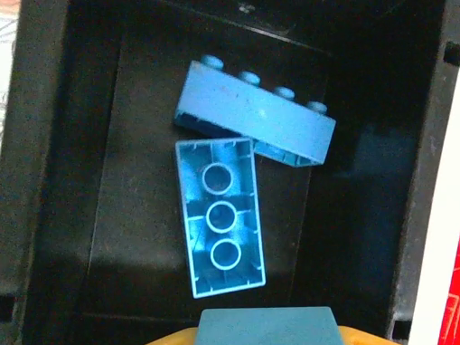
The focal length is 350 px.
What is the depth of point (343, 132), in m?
0.156
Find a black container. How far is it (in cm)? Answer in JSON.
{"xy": [84, 279], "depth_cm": 15.0}
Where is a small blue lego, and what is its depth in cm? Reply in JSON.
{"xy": [220, 104], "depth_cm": 13.4}
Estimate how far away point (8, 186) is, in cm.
7.9
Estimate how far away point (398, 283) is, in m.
0.112
